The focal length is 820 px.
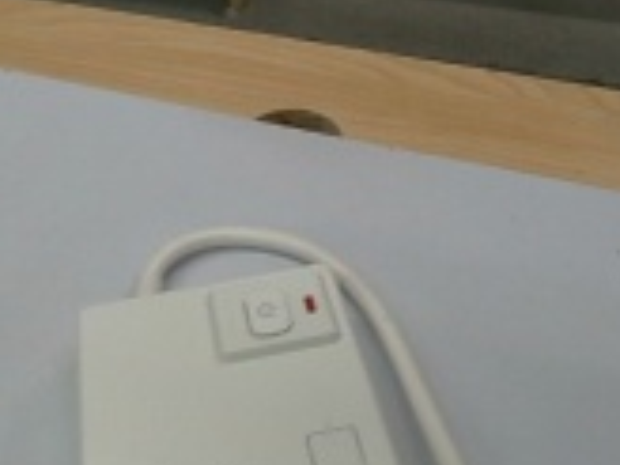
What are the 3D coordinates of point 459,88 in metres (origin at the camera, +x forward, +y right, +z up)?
(0.421, 0.076, 0.074)

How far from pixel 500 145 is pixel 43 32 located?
271 millimetres

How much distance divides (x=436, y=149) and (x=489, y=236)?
7.9cm

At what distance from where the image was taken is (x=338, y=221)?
32.7 centimetres

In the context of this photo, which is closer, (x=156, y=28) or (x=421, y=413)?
(x=421, y=413)

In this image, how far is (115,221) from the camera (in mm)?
329

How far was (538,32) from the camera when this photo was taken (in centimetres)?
157.5

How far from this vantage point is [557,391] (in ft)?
0.897

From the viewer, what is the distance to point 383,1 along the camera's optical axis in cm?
167.2

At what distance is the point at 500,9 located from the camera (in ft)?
5.366

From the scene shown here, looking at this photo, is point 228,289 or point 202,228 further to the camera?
point 202,228

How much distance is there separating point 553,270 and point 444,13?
141.3 centimetres

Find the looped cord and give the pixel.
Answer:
(406, 361)

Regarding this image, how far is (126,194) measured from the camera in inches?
13.42

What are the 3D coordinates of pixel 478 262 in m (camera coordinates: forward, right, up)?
(0.312, 0.062, -0.011)

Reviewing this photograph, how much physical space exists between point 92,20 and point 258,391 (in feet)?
1.026

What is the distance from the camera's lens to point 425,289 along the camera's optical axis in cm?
30.3
